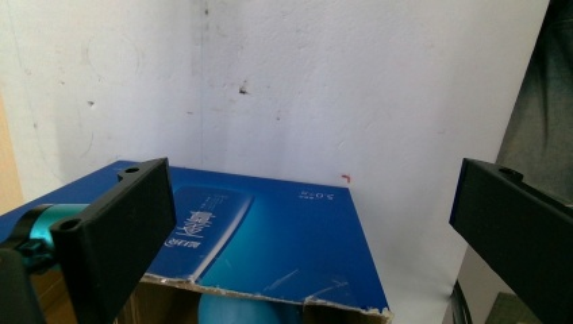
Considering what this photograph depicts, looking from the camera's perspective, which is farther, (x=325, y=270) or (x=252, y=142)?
(x=252, y=142)

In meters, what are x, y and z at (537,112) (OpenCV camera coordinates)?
(0.307, -0.061, 0.357)

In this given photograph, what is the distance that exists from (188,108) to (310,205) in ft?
0.495

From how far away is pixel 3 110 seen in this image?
11.67 inches

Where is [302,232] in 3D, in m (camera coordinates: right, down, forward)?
(0.011, 0.052, 0.214)

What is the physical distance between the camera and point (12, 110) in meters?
0.296

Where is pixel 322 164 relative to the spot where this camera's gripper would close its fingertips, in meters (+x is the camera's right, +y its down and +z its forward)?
(0.027, -0.006, 0.186)

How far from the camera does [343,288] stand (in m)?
0.163

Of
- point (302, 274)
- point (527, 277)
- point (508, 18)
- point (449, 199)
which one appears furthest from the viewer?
point (449, 199)

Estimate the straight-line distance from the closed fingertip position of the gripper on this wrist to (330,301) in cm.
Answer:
7.8

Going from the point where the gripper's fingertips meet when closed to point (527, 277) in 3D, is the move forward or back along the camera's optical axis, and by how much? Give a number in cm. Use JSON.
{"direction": "back", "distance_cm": 4.3}

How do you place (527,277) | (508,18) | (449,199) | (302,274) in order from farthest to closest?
(449,199)
(508,18)
(302,274)
(527,277)

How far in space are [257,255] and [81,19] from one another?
0.879ft

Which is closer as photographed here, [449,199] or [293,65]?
[293,65]

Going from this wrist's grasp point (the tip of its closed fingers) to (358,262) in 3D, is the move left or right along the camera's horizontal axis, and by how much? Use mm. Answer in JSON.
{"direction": "right", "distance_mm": 37}

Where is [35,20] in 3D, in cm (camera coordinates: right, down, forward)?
(-23.2, -13.1, 26.9)

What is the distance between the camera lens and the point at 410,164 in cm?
29.5

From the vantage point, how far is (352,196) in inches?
12.15

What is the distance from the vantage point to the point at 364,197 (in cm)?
30.8

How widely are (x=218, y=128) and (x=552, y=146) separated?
1.270 feet

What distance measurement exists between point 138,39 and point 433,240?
0.362 m

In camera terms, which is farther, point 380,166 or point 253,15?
point 380,166

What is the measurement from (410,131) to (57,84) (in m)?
0.349

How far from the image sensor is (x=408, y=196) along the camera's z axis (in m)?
0.305

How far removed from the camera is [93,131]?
29.9cm

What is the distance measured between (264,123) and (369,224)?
6.17 inches

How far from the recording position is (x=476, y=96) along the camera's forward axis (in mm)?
272
